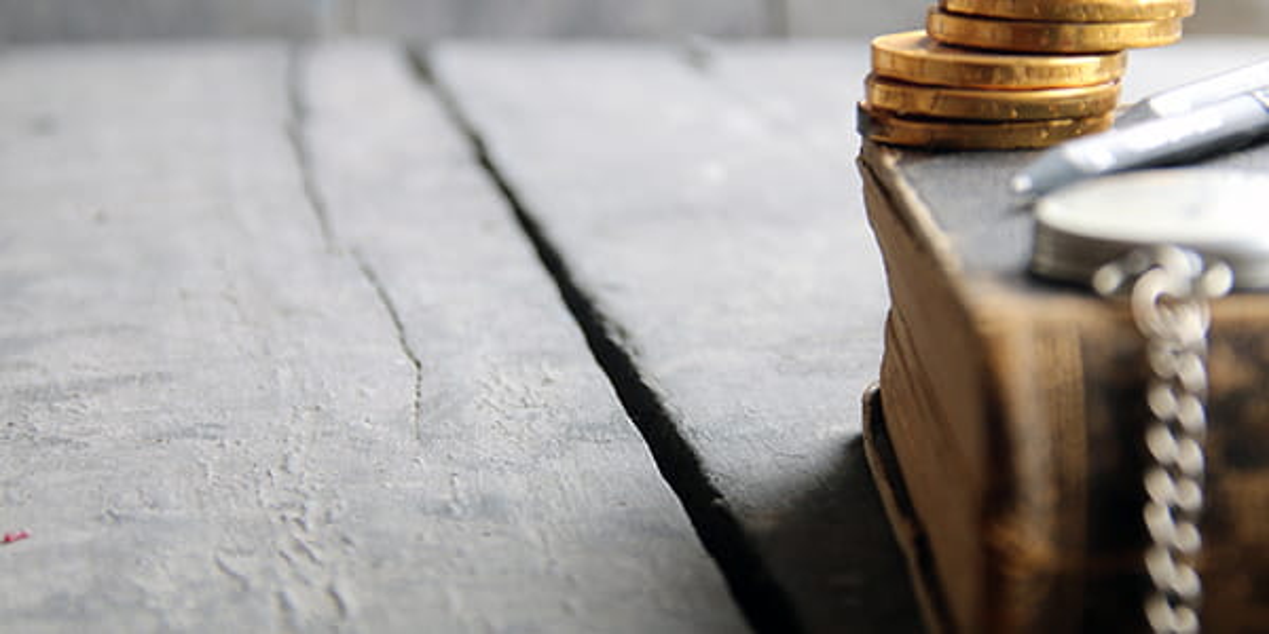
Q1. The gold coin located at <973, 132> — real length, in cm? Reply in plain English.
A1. Along its longest axis, the gold coin located at <973, 132> measures 3.2 centimetres.

